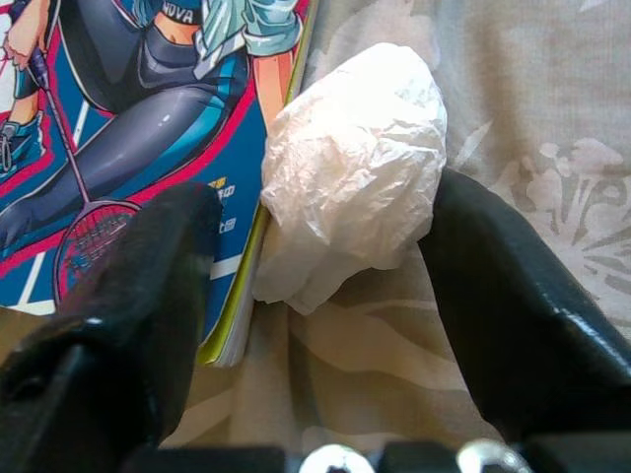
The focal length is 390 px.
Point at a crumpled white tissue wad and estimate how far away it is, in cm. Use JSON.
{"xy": [355, 168], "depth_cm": 7.7}
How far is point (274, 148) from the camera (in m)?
0.09
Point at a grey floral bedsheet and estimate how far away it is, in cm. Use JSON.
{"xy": [524, 117], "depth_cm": 11.3}
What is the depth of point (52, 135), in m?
0.13
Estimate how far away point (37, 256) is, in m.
0.12
